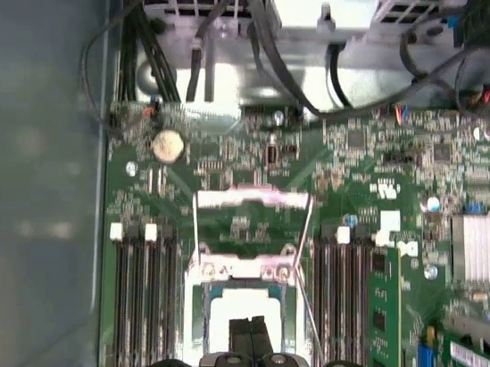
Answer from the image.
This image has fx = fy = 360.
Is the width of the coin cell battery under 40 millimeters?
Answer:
yes
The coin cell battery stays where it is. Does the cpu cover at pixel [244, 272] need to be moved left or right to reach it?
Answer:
left
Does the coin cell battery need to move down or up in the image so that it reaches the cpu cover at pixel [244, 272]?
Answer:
down
